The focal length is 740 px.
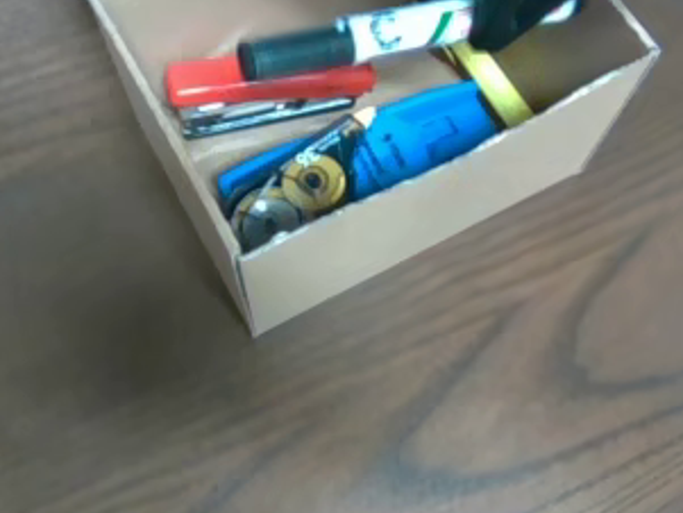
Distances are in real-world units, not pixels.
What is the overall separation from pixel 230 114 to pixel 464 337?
0.160m

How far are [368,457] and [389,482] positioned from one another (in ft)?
0.047

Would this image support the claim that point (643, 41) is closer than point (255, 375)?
Yes

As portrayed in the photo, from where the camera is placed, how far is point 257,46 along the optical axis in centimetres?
27.8

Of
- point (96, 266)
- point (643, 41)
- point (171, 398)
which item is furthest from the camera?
point (96, 266)

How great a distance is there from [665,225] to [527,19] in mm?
165

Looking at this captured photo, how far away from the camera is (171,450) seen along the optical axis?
327 mm

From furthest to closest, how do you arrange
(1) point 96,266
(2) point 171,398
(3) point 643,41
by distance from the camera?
(1) point 96,266, (2) point 171,398, (3) point 643,41

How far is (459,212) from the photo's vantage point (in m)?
0.346

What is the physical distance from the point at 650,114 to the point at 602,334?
131mm

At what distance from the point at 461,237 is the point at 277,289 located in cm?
11.0

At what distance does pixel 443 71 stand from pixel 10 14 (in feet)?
0.802

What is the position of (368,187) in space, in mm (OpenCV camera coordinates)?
(13, -32, 351)

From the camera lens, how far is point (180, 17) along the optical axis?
340 millimetres

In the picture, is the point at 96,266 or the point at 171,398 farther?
the point at 96,266

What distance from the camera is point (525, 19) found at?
0.879ft

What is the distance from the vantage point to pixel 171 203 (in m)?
0.376

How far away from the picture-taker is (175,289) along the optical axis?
1.176 ft

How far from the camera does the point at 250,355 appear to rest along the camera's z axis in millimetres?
346

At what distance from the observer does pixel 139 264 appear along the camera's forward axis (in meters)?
0.363

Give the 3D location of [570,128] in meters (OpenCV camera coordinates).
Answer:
(0.100, -0.055, 0.326)

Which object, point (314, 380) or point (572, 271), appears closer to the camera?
point (314, 380)

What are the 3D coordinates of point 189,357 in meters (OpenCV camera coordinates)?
(-0.072, 0.048, 0.345)
